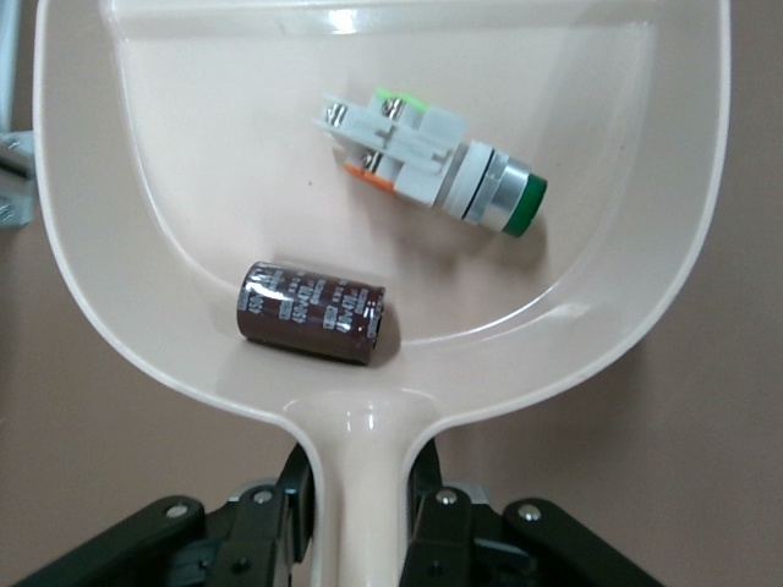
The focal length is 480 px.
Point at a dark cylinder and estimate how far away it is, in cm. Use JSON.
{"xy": [291, 308], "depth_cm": 18.8}
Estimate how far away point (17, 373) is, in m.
0.363
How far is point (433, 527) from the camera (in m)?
0.102
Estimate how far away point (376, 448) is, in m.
0.143
